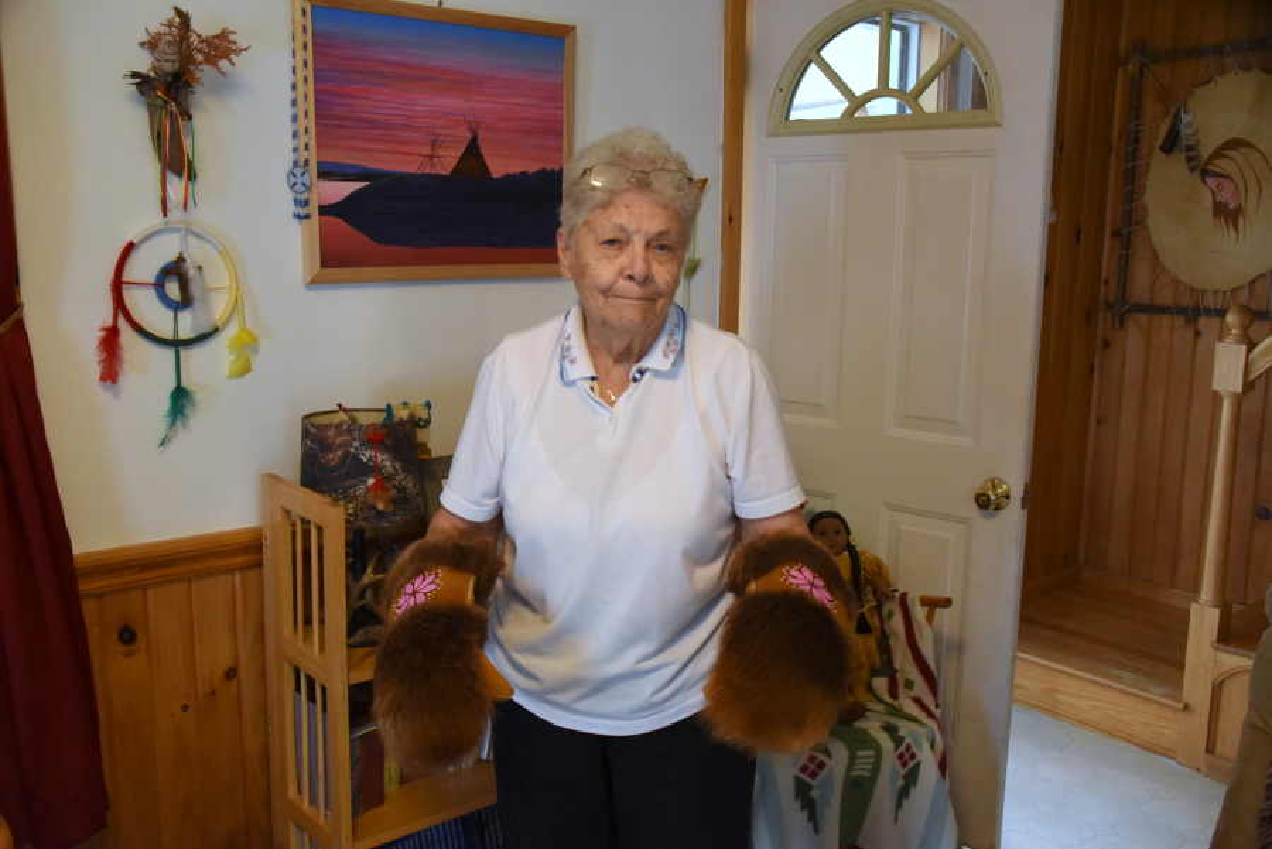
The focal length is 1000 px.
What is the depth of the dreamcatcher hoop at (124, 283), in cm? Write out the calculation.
Opposite edges: (166, 219), (166, 346)
Actual size ≈ 22.5 cm
Size in pixels = 346 - 219 = 127 px
Distance = focal length × actual size / size in pixels = 1000 × 22.5 / 127 = 177.2 cm
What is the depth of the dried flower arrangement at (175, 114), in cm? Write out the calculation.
Opposite edges: (233, 30), (164, 215)
Actual size ≈ 33.7 cm
Size in pixels = √((233 - 164)² + (215 - 30)²) = 197 px
Distance = focal length × actual size / size in pixels = 1000 × 33.7 / 197 = 171.1 cm
